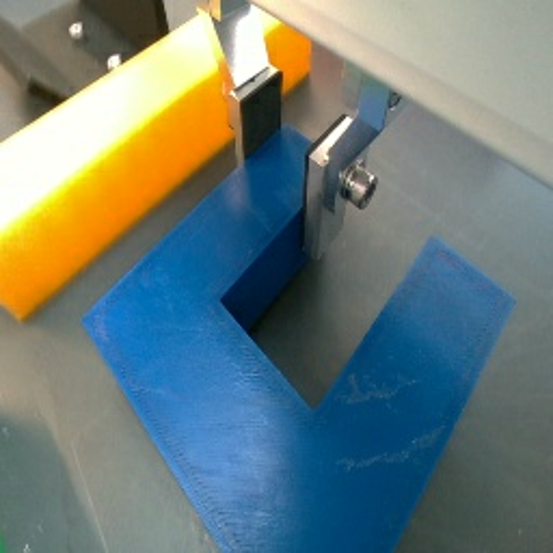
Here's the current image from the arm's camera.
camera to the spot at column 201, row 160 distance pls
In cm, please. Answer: 18.8 centimetres
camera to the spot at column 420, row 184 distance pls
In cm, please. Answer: 17.8 centimetres
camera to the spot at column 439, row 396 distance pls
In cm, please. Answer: 10.7 centimetres
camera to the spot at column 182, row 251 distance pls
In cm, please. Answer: 13.6 centimetres
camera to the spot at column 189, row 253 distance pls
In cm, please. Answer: 13.6 centimetres
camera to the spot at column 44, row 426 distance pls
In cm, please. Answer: 13.1 centimetres
